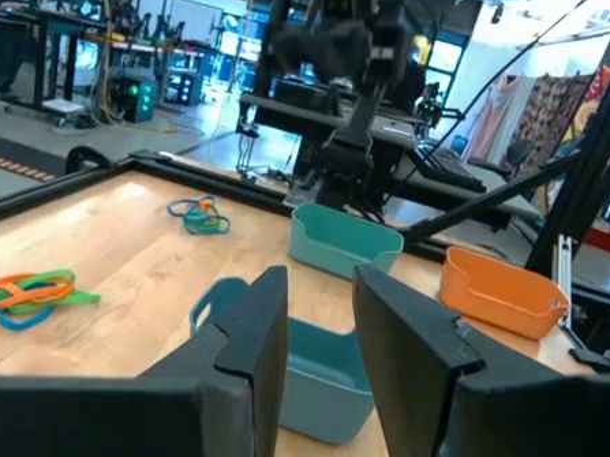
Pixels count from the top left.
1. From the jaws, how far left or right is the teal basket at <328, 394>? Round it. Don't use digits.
two centimetres to the right
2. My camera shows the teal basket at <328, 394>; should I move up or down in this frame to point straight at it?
down
